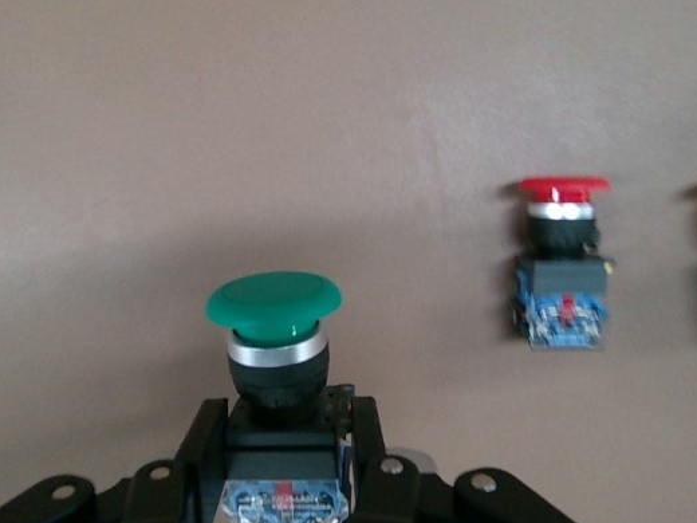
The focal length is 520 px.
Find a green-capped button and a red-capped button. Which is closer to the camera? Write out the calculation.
Green-capped button: pixel (275, 309), depth ≈ 13.8 cm
Red-capped button: pixel (550, 188), depth ≈ 23.1 cm
Depths: 13.8 < 23.1
Closer to the camera: green-capped button
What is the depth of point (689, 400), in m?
0.257
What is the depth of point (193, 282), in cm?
27.3
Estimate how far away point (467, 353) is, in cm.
26.4
